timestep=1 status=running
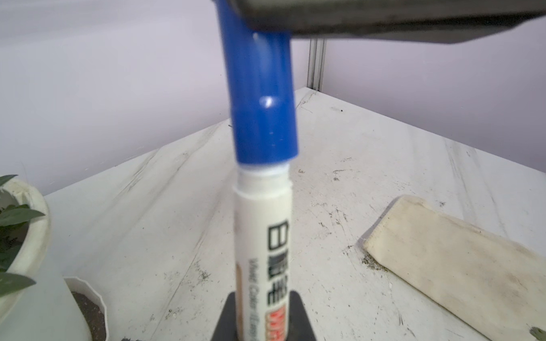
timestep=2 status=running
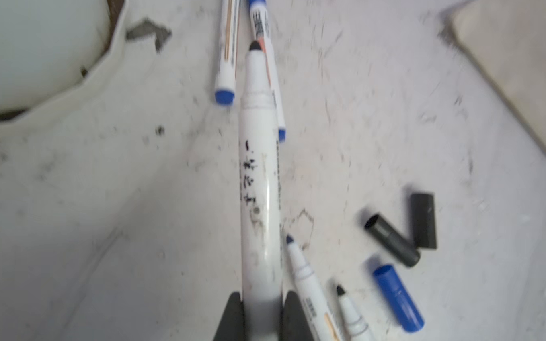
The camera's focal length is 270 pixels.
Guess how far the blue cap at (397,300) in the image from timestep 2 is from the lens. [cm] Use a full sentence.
The z-distance from the camera to the blue cap at (397,300) in the image from timestep 2 is 17cm.
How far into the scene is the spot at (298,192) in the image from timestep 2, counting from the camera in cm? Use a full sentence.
The z-distance from the camera to the spot at (298,192) in the image from timestep 2 is 18cm.
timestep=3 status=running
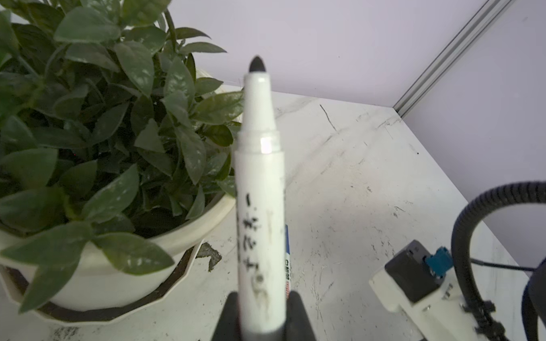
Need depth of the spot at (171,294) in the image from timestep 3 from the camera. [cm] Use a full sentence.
The spot at (171,294) in the image from timestep 3 has a depth from the camera of 25cm.
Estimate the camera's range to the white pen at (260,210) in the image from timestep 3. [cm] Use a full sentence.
The white pen at (260,210) in the image from timestep 3 has a depth from the camera of 6cm.
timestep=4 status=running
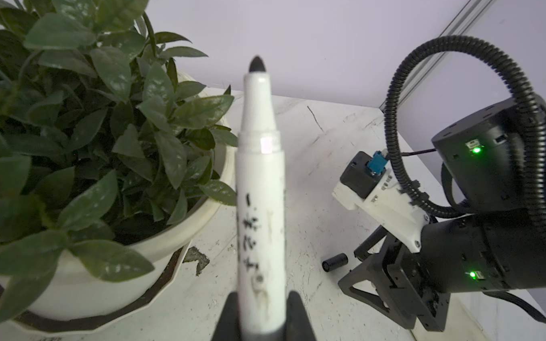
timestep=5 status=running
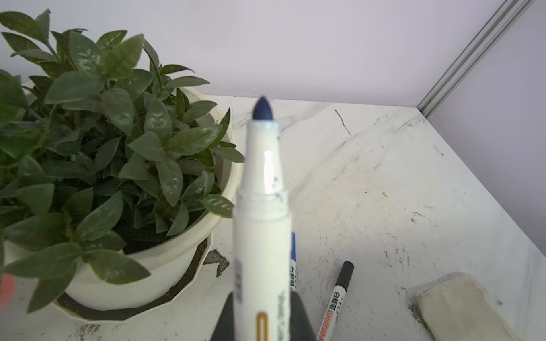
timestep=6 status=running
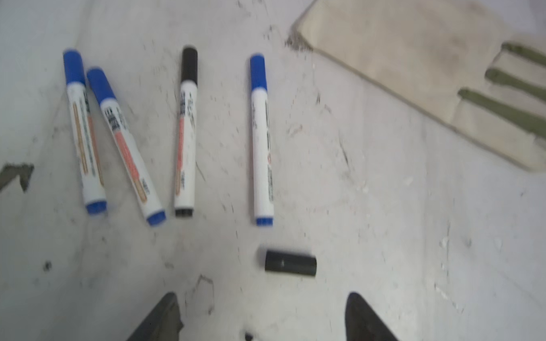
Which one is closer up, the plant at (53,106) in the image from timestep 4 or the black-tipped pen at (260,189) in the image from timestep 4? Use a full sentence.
Comparing the plant at (53,106) in the image from timestep 4 and the black-tipped pen at (260,189) in the image from timestep 4, the smaller distance from the camera belongs to the black-tipped pen.
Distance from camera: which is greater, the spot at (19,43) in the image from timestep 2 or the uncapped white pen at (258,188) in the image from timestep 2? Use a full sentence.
Of the two, the spot at (19,43) in the image from timestep 2 and the uncapped white pen at (258,188) in the image from timestep 2, the farther is the spot at (19,43) in the image from timestep 2.
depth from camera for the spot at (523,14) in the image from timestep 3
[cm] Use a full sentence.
As far as I can tell, the spot at (523,14) in the image from timestep 3 is 54cm from the camera.
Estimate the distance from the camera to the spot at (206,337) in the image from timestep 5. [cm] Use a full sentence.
Along the camera's viewing axis, the spot at (206,337) in the image from timestep 5 is 26cm out.
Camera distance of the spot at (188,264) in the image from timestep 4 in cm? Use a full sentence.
In camera coordinates, the spot at (188,264) in the image from timestep 4 has a depth of 27cm.
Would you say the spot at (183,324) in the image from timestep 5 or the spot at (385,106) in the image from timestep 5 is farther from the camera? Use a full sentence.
Of the two, the spot at (183,324) in the image from timestep 5 and the spot at (385,106) in the image from timestep 5, the farther is the spot at (385,106) in the image from timestep 5.
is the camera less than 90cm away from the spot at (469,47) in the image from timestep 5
yes
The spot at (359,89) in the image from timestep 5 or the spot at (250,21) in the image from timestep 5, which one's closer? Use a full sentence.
The nearer to the camera, of the spot at (250,21) in the image from timestep 5 and the spot at (359,89) in the image from timestep 5, is the spot at (250,21) in the image from timestep 5.
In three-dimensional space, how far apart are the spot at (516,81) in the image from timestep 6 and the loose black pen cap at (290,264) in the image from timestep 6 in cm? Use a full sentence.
The segment joining the spot at (516,81) in the image from timestep 6 and the loose black pen cap at (290,264) in the image from timestep 6 has a length of 24cm.
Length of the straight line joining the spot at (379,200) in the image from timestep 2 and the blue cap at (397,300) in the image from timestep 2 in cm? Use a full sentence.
From the spot at (379,200) in the image from timestep 2 to the blue cap at (397,300) in the image from timestep 2 it is 6cm.
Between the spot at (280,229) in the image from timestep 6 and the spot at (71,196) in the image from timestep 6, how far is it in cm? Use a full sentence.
Measured point to point, the spot at (71,196) in the image from timestep 6 and the spot at (280,229) in the image from timestep 6 are 16cm apart.
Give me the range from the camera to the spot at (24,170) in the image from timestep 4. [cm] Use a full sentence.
The distance from the camera to the spot at (24,170) in the image from timestep 4 comes out to 9cm.
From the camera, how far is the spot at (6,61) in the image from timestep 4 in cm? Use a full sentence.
Measured from the camera, the spot at (6,61) in the image from timestep 4 is 11cm away.
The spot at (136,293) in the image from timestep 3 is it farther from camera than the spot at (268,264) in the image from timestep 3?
yes
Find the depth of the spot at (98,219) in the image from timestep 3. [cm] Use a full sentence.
Relative to the camera, the spot at (98,219) in the image from timestep 3 sits at a depth of 10cm.
